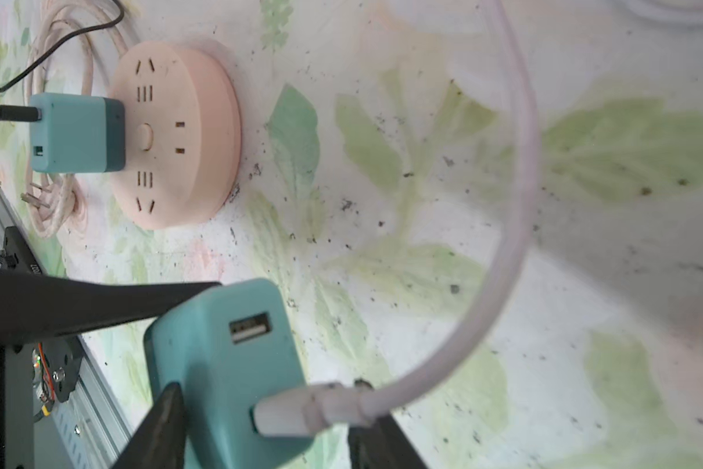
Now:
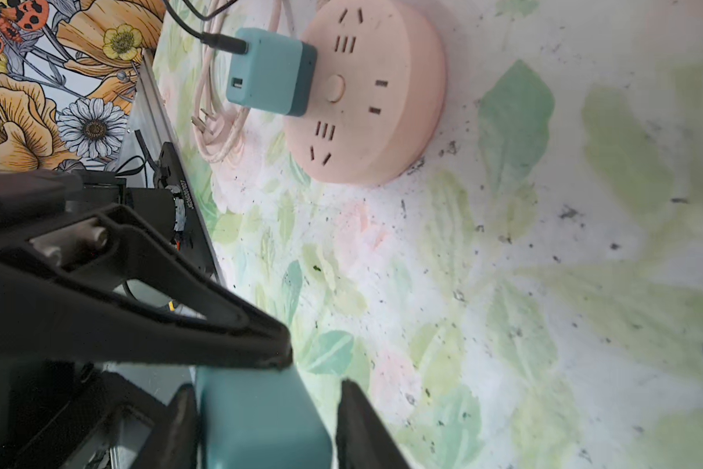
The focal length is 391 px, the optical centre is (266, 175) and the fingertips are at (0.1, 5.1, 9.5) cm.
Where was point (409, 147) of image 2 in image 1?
[222, 178]
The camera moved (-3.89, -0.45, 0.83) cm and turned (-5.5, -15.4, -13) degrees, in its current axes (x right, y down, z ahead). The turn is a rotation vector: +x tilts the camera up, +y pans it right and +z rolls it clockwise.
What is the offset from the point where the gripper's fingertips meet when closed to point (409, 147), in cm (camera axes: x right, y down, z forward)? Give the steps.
In image 1: (222, 178)
Lens distortion: small
Corrected for the turn = (222, 178) rotated by (5.5, 15.4, 13) degrees = (332, 142)
Parallax in x = 332 - 409 = -77 px
Pixels from centre = 332 - 266 = 66 px
Depth = (focal length * move right - pixels from centre * move ahead) / parallax = (391 * (-3.89) - 66 * 0.83) / (-77) = (-1520.99 - 54.78) / (-77) = -1575.77 / (-77) = 20.5 cm
Right of the camera ≈ 7.5 cm
Down from the camera ≈ -1.3 cm
From the fingertips = (right, down, depth) - fingertips = (7.5, -1.3, 20.5) - (0.1, 5.1, 9.5) = (7.4, -6.4, 11.0) cm
Would the fingertips close on that exact spot? no
